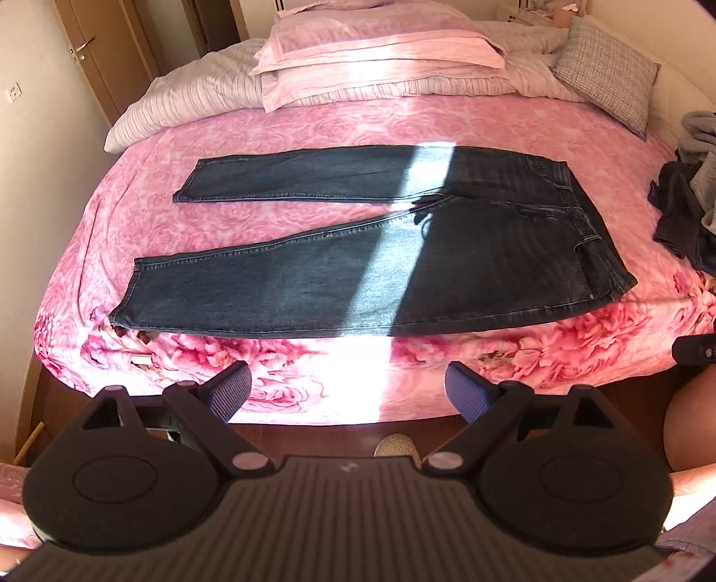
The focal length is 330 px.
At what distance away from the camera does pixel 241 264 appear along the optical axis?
568 millimetres

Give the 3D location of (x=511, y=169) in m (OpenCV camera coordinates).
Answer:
(0.370, -0.261, 0.657)

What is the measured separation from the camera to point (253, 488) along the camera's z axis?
0.169ft

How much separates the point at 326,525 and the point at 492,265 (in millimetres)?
523

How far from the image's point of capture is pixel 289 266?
21.91 inches

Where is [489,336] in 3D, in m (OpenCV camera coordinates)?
(0.214, 0.078, 0.469)

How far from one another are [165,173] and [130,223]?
204 mm

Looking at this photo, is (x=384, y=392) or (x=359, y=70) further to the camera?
(x=359, y=70)

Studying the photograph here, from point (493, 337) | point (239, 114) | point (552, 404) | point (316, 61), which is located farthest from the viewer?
point (239, 114)

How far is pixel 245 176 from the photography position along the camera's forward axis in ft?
2.402

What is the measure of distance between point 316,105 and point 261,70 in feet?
0.670

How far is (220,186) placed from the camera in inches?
28.47

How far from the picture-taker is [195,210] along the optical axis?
2.273 feet

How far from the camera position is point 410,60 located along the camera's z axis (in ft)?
2.526

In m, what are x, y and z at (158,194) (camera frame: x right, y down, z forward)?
(-0.500, -0.237, 0.749)

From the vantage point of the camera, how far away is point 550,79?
0.769 m

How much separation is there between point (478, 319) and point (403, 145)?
0.483 m

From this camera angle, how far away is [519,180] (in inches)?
24.92

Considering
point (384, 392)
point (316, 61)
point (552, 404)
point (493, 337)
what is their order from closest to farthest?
point (552, 404) < point (493, 337) < point (384, 392) < point (316, 61)

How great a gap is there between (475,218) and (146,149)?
101.5 centimetres

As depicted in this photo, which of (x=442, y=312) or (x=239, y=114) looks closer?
(x=442, y=312)

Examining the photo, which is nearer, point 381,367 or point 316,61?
point 381,367

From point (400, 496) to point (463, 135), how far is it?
87.4cm
